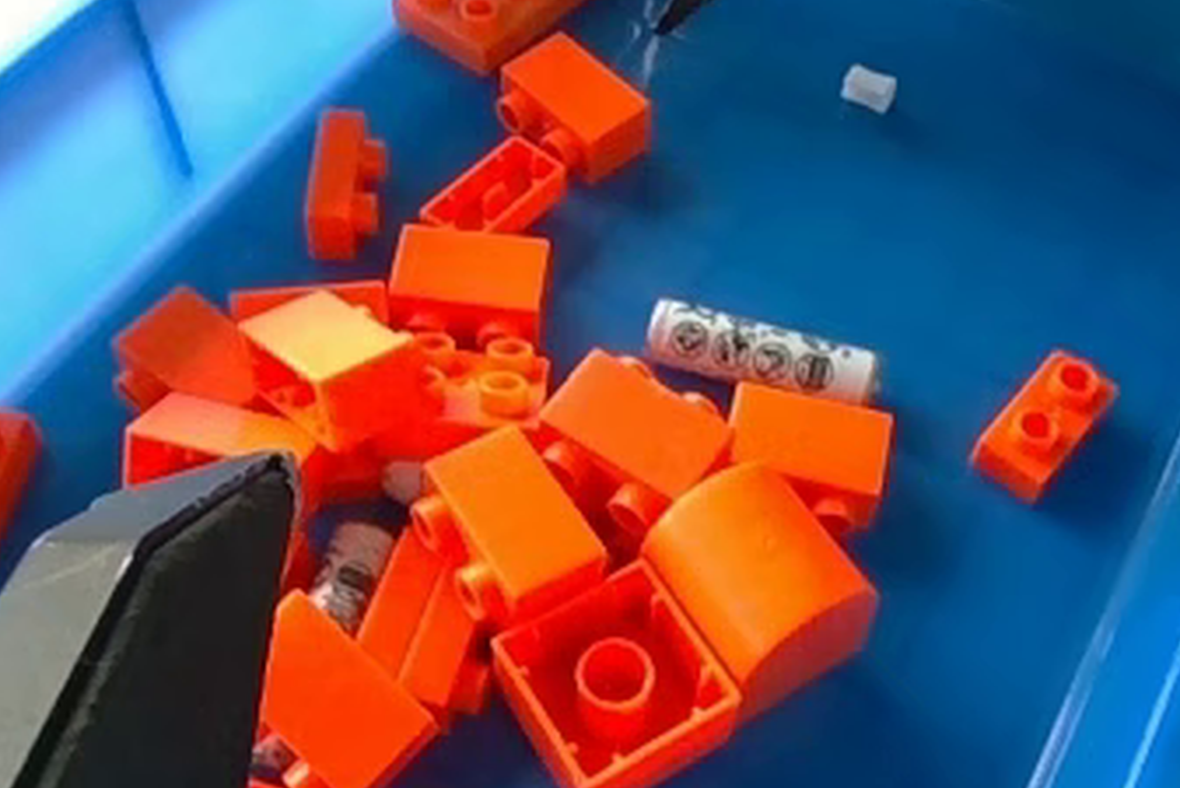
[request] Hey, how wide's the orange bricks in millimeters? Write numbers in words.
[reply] Twenty-one millimetres.
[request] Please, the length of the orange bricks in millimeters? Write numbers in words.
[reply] Thirty millimetres.
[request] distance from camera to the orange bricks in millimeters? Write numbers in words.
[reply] Two hundred nineteen millimetres.
